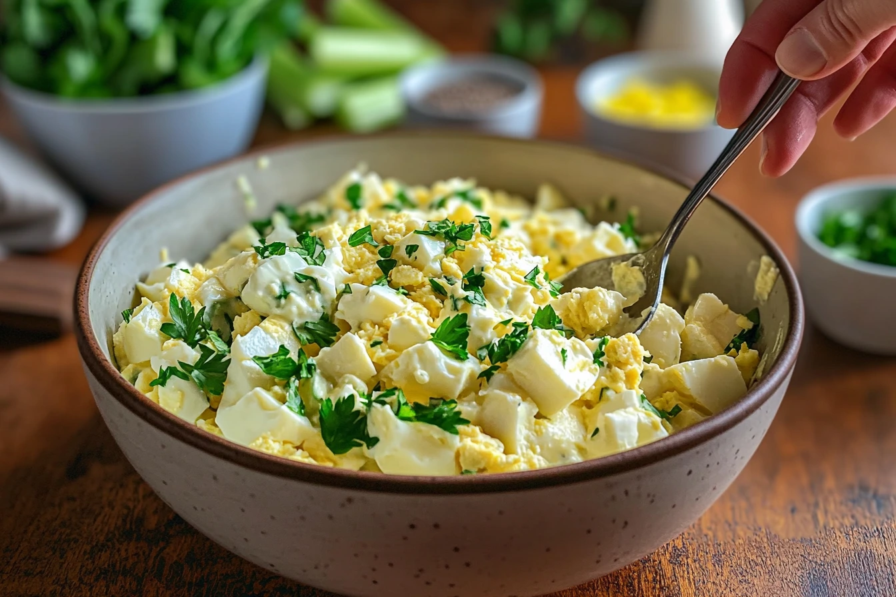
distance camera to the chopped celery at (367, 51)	85.0 cm.
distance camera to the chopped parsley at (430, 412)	46.6 cm.
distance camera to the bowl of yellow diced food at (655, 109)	76.6 cm.
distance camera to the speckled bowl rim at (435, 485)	42.6 cm.
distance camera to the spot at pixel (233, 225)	59.2 cm.
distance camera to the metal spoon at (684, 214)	52.7 cm.
